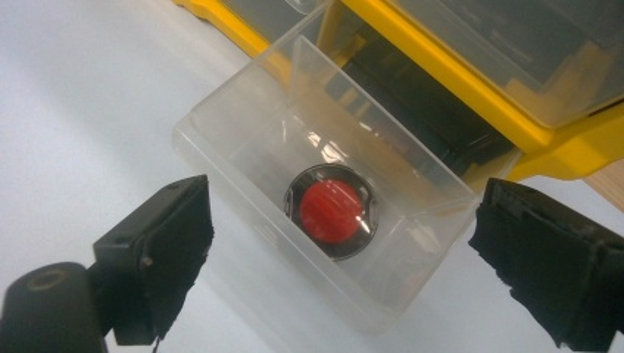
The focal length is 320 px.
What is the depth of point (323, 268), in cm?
12.3
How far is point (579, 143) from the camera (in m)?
0.121
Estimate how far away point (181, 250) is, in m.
0.075
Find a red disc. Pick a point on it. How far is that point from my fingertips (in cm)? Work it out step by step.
Where the fingertips would meet: pixel (336, 194), depth ≈ 11.2 cm
Red disc: pixel (330, 208), depth ≈ 20.0 cm
Ahead = object depth - fingertip depth = 20.0 - 11.2 = 8.8 cm
Right of the fingertips ≈ 0.3 cm
Down from the fingertips ≈ 1.4 cm
Total distance = sqrt(ahead^2 + right^2 + down^2) = sqrt(8.8^2 + 0.3^2 + 1.4^2) = 8.9 cm
